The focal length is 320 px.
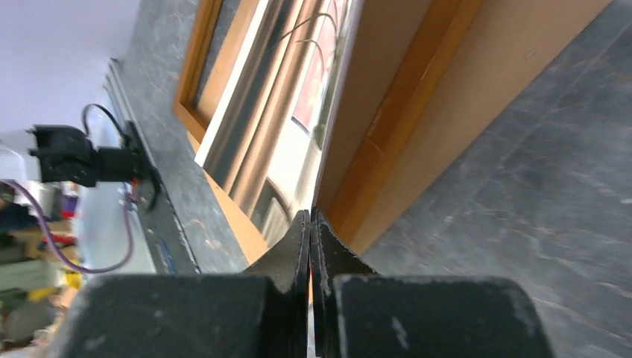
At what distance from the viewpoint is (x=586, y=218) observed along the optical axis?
163mm

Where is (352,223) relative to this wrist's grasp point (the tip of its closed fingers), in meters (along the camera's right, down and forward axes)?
(0.031, 0.016, 0.098)

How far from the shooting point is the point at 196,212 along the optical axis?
1.464ft

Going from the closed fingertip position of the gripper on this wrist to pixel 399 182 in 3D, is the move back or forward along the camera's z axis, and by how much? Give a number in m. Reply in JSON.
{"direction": "forward", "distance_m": 0.084}

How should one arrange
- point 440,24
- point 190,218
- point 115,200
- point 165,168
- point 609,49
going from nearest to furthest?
1. point 609,49
2. point 440,24
3. point 190,218
4. point 165,168
5. point 115,200

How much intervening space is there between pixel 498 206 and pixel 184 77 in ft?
1.319

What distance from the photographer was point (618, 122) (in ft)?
0.510

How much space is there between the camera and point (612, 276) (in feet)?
0.514

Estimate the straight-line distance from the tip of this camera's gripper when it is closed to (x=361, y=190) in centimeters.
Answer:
9.1

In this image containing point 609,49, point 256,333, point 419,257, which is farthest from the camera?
point 419,257

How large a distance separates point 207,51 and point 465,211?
14.66 inches

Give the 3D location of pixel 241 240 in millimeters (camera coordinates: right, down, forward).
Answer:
(-84, 69, 369)

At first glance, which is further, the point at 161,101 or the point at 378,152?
the point at 161,101

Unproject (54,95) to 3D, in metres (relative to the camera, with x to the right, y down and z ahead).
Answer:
(-0.587, -0.192, 0.719)

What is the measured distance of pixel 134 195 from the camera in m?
0.591

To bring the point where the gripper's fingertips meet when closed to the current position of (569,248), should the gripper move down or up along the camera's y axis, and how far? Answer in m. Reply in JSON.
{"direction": "down", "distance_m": 0.019}

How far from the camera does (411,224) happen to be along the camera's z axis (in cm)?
22.9

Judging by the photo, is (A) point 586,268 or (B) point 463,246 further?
(B) point 463,246

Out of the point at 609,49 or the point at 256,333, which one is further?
the point at 609,49

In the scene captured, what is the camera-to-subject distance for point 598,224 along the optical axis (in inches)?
6.30

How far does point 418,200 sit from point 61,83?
0.833m

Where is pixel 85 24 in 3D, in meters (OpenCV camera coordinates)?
(-0.472, -0.321, 0.658)

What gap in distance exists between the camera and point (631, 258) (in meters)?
0.152

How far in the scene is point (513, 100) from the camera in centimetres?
18.5

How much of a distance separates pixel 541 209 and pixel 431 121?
83 mm

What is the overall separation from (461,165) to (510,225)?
0.045 metres

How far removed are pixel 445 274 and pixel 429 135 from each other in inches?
3.67
